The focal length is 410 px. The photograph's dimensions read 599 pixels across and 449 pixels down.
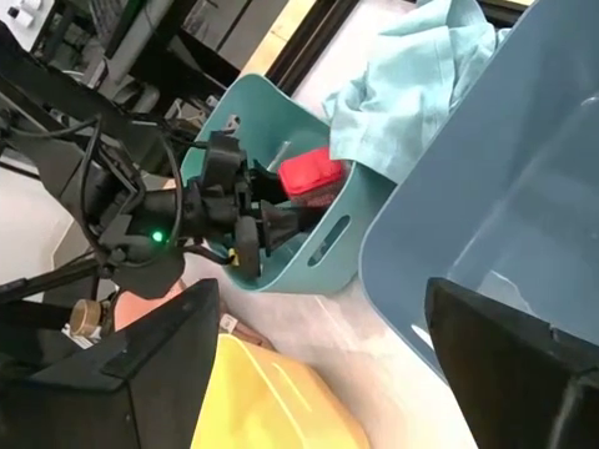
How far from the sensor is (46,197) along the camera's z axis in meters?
3.079

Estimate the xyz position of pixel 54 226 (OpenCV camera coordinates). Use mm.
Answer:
(-1961, 16, 3172)

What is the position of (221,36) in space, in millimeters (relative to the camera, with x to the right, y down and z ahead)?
(-474, -1139, 2445)

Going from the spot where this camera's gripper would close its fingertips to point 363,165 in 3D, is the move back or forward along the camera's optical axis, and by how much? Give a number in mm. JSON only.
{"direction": "forward", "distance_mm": 235}

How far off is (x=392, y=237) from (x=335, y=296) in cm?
16.1

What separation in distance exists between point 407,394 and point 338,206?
188 millimetres

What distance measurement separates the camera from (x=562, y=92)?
1.100 ft

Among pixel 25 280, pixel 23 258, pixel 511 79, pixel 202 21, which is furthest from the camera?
pixel 23 258

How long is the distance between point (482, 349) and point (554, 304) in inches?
11.54

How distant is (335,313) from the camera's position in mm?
457

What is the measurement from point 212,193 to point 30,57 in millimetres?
317

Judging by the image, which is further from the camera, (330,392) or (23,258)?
(23,258)

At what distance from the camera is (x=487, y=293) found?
356mm

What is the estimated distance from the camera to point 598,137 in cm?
33.5

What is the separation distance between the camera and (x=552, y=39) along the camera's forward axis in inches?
11.75

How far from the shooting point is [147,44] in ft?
2.617

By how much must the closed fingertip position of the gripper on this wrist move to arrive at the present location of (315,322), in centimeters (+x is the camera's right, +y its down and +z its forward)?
(1.0, 9.5, 36.3)

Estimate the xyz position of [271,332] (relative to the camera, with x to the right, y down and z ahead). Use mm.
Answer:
(-36, 137, 512)

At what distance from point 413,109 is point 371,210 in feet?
0.345

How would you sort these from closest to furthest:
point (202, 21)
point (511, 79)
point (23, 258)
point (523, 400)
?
point (523, 400)
point (511, 79)
point (202, 21)
point (23, 258)

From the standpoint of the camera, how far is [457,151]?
315 millimetres

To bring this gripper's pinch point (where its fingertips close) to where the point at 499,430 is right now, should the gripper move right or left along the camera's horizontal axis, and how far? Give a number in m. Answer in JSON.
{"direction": "right", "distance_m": 0.030}

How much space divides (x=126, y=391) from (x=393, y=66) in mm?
431

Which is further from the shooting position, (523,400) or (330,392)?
(330,392)

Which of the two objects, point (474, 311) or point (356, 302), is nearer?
point (474, 311)

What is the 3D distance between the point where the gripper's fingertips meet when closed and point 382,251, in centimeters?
21.9

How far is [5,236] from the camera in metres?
3.006
